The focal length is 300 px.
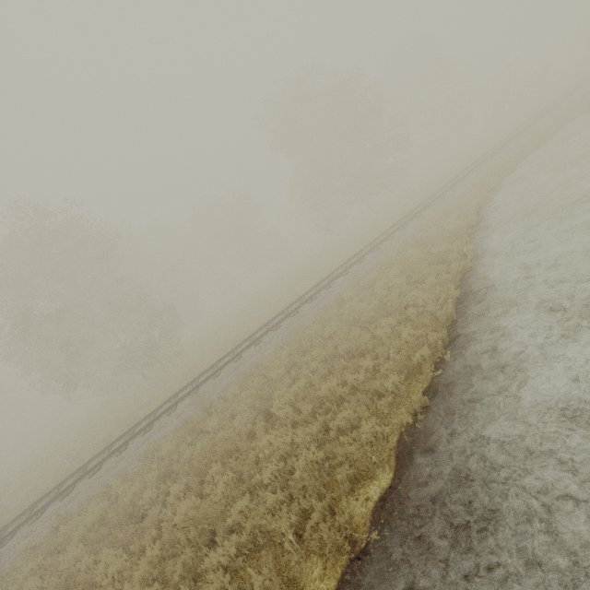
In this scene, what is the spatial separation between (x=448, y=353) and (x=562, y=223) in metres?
6.62

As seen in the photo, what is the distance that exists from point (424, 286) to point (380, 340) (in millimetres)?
3004

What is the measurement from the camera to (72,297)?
81.7ft

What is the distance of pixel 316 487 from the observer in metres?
5.32

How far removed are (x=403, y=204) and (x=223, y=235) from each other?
82.7 feet

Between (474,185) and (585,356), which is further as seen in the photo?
(474,185)

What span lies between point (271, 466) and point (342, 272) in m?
11.9

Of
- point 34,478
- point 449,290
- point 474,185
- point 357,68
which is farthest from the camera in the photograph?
point 357,68

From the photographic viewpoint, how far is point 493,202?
14.4 m

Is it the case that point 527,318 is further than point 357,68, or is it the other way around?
point 357,68

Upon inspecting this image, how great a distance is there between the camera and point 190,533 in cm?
629

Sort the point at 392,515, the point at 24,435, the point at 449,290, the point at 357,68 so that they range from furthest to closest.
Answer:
1. the point at 24,435
2. the point at 357,68
3. the point at 449,290
4. the point at 392,515

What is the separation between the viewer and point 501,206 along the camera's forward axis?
13438 mm

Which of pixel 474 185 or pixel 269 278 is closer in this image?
pixel 474 185

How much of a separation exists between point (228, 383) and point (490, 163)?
19314 millimetres

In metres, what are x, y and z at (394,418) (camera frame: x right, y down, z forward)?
(2.03, 2.54, 6.05)

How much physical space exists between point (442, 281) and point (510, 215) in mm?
5484

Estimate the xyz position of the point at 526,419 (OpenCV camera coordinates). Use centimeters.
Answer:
(362, 195, 460)

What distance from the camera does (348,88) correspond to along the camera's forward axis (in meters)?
29.5

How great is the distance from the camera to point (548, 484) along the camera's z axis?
3.78m

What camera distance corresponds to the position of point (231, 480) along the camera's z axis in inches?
268
